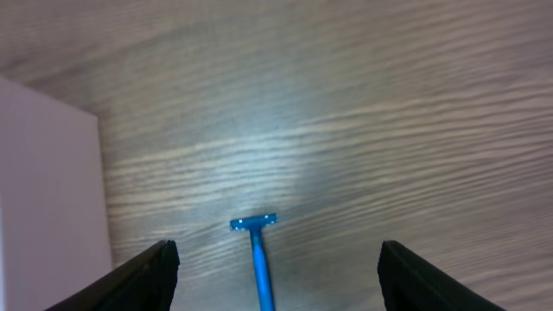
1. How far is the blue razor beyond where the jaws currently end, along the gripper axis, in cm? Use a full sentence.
For the fingertips to be even with the blue razor, the arm must advance 12.4 centimetres.
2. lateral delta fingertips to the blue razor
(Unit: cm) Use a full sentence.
Relative to the jaws, the side-to-side position of the blue razor is 1.9 centimetres to the left.
